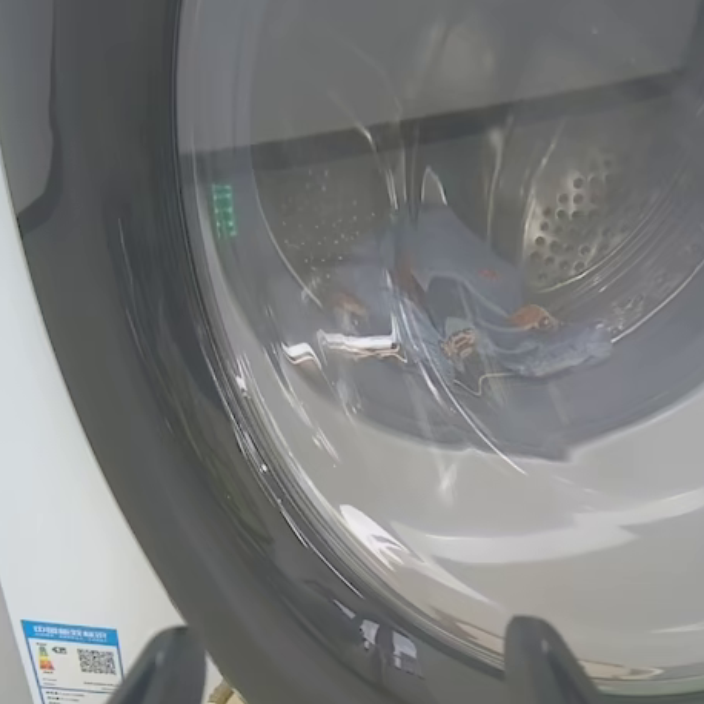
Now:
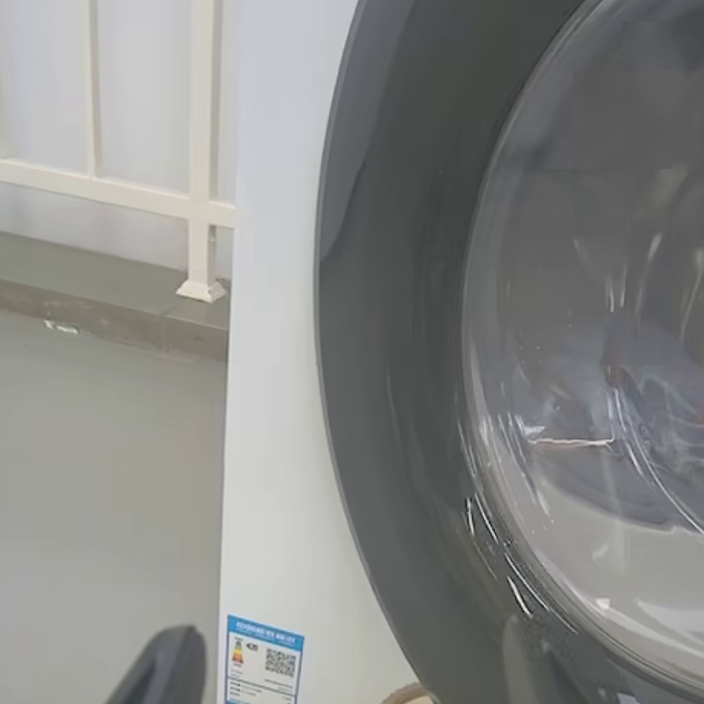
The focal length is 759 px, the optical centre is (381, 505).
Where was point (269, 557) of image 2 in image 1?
[50, 549]
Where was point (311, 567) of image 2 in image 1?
[103, 553]
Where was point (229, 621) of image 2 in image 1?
[25, 627]
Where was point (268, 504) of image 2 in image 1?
[32, 489]
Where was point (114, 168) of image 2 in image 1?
out of view
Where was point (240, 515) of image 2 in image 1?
[1, 507]
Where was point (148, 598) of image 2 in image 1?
out of view
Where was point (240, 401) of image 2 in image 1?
out of view
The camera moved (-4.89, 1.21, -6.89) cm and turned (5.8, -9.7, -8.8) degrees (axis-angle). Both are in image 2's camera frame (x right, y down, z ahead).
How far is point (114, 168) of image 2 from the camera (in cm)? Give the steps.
In image 1: out of view, so can't triangulate
Depth ≈ 135.6 cm
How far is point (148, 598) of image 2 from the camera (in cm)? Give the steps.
In image 1: out of view, so can't triangulate
Depth ≈ 82.0 cm
